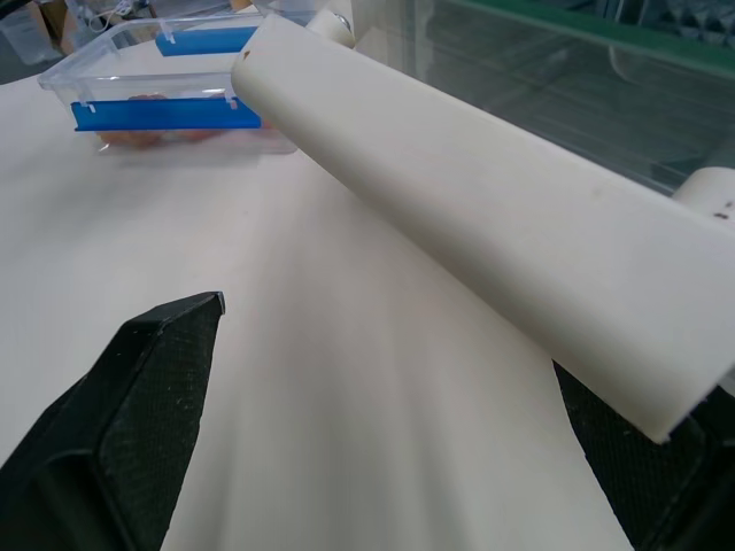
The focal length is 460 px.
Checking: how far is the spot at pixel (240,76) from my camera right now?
10.1 cm
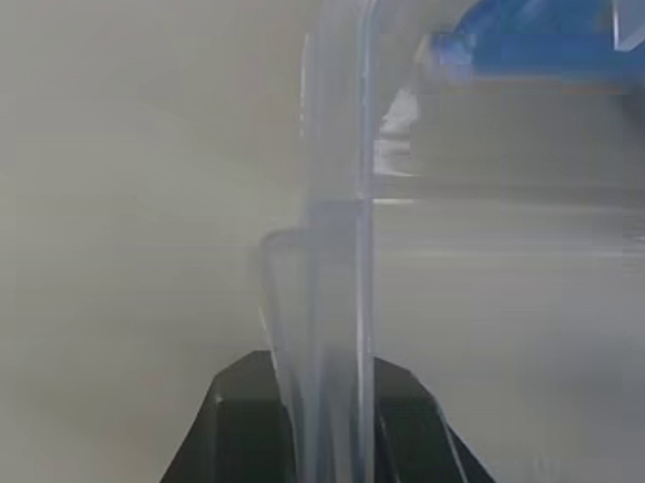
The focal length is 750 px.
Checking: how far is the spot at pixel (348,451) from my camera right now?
7.3 cm
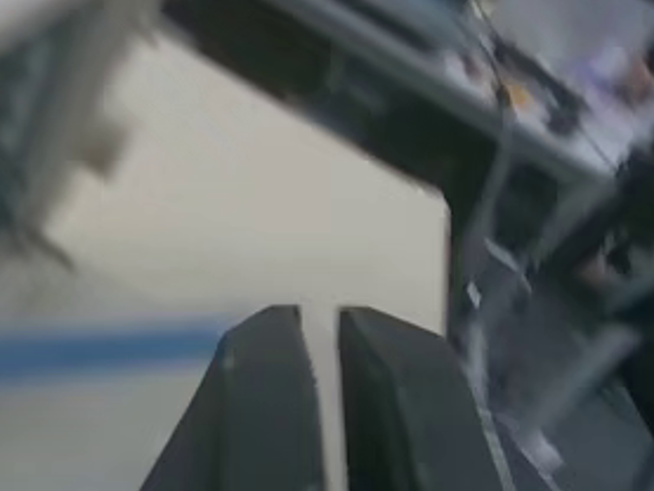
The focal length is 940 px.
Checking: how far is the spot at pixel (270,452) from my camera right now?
6.9 cm
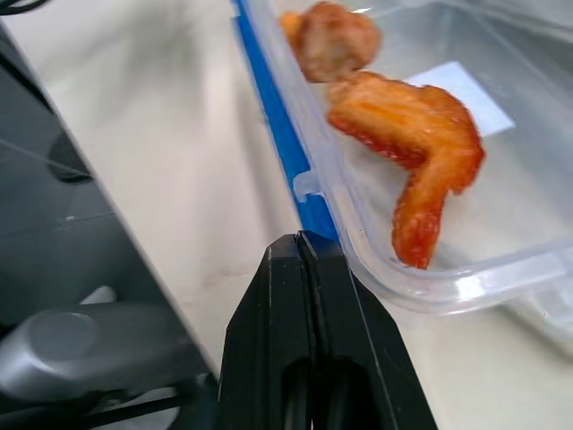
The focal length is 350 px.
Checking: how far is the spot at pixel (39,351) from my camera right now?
29.3 cm
